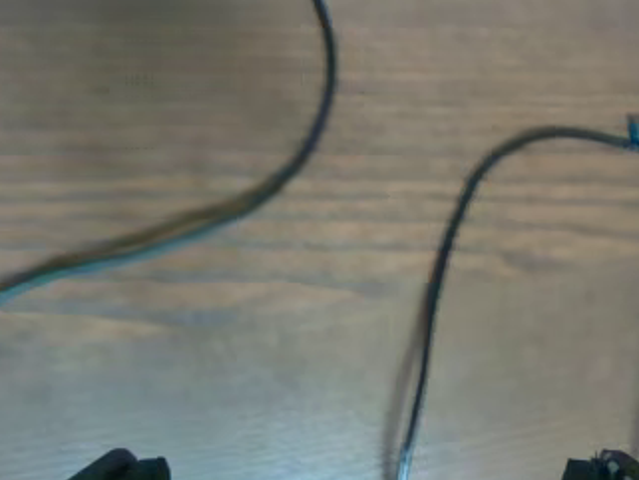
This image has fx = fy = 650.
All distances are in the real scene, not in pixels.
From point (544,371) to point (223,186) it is 18.6 centimeters.
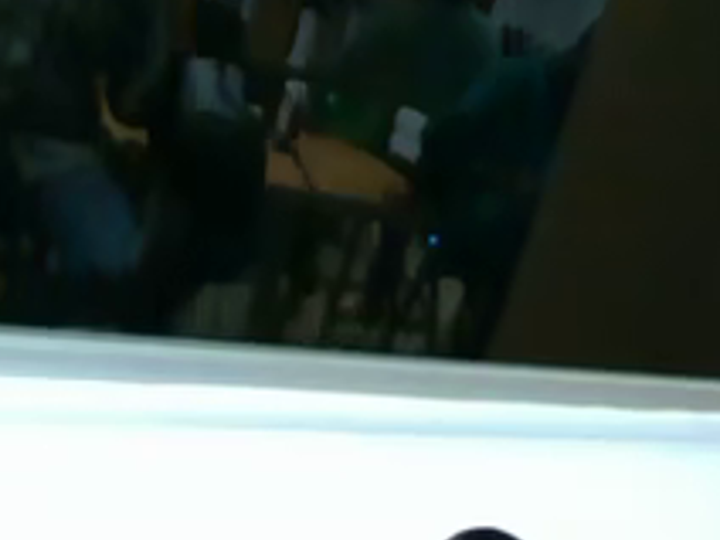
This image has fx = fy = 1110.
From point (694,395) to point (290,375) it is 30.0 centimeters.
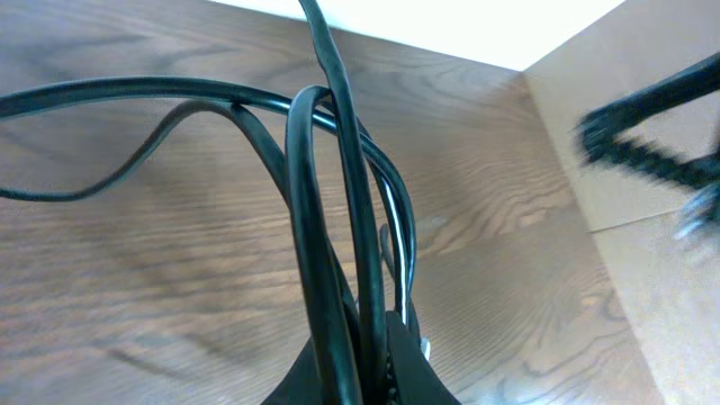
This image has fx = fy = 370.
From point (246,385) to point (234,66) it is 32.1 centimeters.
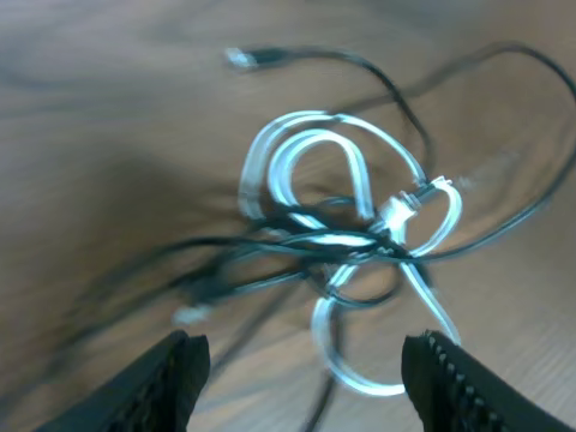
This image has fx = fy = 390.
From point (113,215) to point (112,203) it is 0.8 centimeters.
